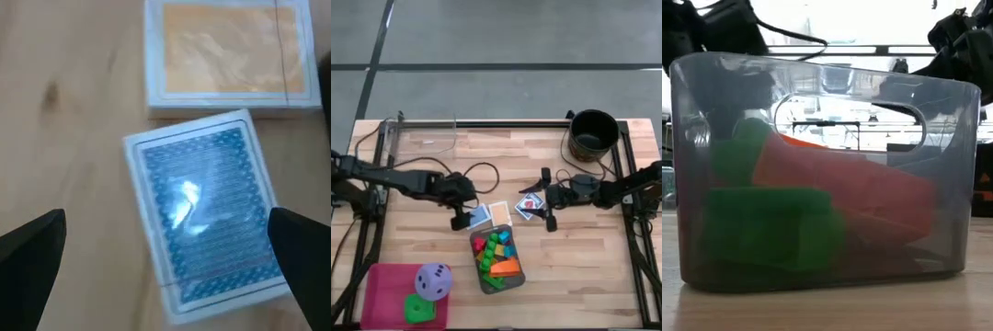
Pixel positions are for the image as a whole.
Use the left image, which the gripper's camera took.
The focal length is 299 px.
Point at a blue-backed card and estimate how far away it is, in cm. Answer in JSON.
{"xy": [209, 216], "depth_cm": 13.8}
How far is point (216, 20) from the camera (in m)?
0.163
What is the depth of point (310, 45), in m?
0.161
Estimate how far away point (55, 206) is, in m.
0.156
